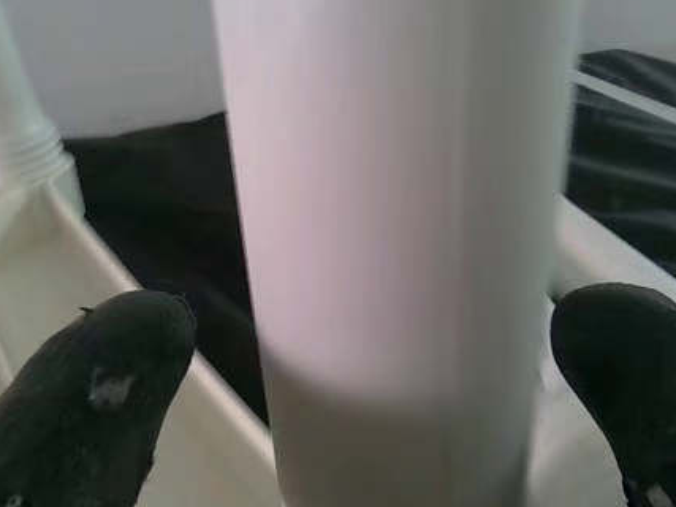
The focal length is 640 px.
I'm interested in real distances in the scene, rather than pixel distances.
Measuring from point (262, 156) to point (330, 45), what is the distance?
1.6cm

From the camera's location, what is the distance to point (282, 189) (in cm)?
7.1

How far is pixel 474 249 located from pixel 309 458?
0.04 meters

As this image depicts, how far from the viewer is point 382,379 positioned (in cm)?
7.3

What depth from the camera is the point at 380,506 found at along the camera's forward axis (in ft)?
0.26

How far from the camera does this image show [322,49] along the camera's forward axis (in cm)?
6.1

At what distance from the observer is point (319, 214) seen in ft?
0.23

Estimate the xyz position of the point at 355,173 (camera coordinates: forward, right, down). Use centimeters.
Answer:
(6.5, 0.2, -0.8)

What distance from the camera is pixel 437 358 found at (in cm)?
7.2

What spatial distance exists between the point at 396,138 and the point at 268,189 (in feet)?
0.06

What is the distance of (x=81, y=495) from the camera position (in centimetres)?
6.3

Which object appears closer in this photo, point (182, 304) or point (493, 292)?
point (493, 292)

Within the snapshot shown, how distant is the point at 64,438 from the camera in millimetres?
64

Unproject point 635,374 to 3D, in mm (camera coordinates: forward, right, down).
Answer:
(78, 36, 15)

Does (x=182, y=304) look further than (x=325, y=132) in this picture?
Yes

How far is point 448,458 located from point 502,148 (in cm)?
3.8

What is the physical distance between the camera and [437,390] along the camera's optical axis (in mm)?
73

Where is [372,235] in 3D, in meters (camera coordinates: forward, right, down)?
(0.067, 0.004, -0.002)

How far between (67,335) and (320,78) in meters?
0.04
